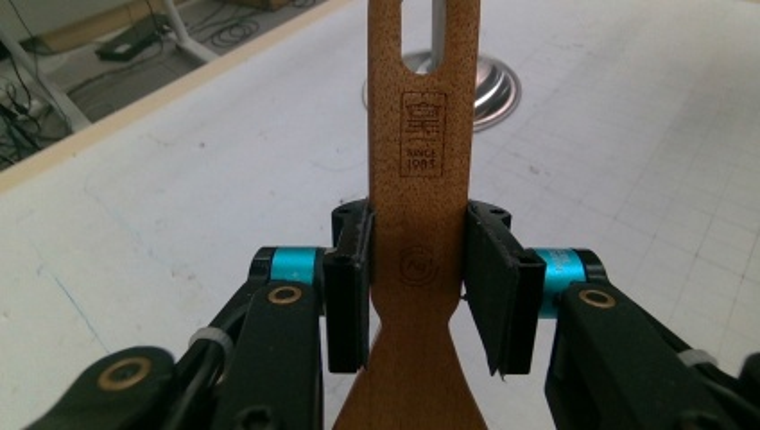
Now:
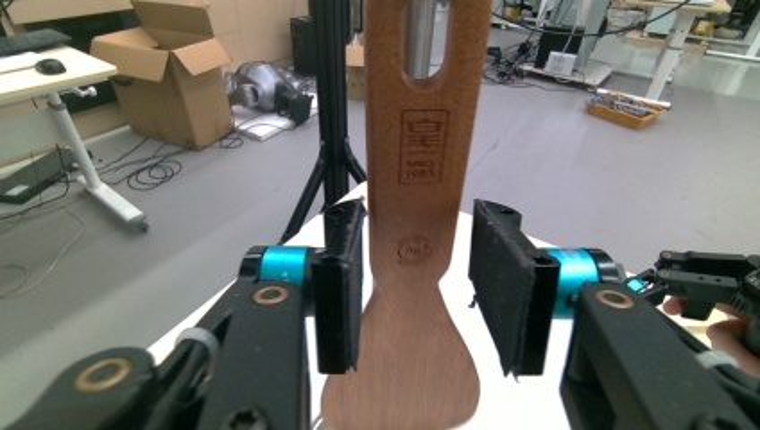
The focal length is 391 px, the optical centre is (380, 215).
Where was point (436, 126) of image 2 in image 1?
moved
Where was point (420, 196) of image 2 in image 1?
moved
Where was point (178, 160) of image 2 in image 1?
[255, 20]
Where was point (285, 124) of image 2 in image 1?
out of view
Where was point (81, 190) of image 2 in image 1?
[173, 48]
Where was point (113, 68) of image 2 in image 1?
out of view
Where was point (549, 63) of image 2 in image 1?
out of view
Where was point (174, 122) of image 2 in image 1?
out of view
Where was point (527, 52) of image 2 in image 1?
out of view
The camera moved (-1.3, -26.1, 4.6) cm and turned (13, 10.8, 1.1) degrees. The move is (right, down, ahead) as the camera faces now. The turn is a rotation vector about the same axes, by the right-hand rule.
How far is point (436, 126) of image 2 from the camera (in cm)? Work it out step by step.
Same point in image 1: it moved, so can't triangulate
Depth ≈ 9.2 cm
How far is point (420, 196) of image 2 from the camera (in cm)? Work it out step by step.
Same point in image 1: it moved, so can't triangulate
Depth ≈ 9.8 cm
